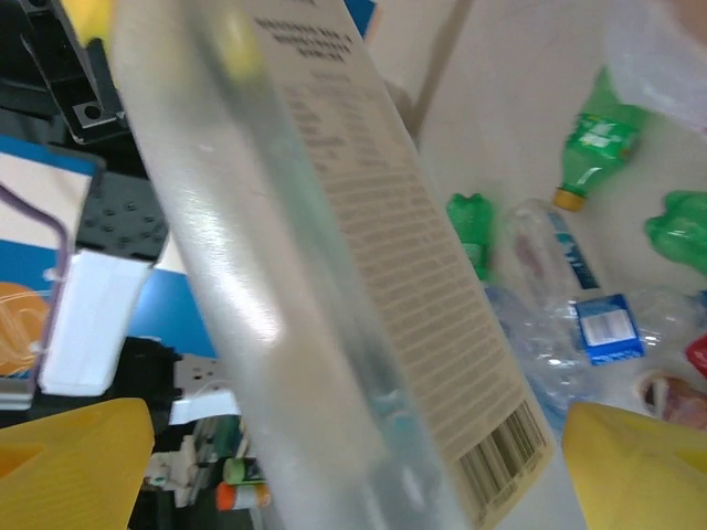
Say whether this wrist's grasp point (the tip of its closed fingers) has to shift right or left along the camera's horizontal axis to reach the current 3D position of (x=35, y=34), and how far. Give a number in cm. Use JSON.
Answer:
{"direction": "left", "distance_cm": 12.8}

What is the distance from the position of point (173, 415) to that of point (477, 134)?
54.6cm

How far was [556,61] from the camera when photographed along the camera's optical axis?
54.8cm

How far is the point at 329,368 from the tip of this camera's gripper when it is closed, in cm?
1.3

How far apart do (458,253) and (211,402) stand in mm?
426

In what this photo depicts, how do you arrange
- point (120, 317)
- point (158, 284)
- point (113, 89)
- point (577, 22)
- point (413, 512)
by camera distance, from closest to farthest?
point (413, 512), point (113, 89), point (120, 317), point (577, 22), point (158, 284)

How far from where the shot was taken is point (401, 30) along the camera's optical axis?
0.76 m

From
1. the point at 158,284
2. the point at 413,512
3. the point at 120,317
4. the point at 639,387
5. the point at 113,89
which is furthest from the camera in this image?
the point at 158,284

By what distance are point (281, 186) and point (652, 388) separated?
386 millimetres

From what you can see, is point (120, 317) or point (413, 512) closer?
point (413, 512)

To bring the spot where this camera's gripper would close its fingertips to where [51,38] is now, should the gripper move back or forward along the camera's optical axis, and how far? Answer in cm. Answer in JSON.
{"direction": "forward", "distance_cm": 8.1}

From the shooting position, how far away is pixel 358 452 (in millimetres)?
92

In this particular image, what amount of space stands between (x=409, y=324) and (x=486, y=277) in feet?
1.63

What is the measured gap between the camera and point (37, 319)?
68.0cm

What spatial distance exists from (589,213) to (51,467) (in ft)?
1.69

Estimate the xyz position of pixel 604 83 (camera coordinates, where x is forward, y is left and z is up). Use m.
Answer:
(0.430, -0.254, 0.182)

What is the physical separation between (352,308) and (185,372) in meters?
0.43

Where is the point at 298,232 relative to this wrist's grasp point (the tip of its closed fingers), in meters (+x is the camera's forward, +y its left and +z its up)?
(0.003, 0.013, 0.041)

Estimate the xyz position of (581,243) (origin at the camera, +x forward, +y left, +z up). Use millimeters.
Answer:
(471, -251, 24)

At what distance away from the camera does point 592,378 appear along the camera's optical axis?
0.41 metres

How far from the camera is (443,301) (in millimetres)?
94

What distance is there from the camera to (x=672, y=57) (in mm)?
151

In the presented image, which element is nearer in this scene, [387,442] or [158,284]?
[387,442]

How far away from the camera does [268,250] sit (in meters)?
0.10

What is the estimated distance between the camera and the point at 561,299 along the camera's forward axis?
0.43 metres

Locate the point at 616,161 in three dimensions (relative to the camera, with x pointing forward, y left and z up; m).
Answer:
(0.427, -0.264, 0.103)
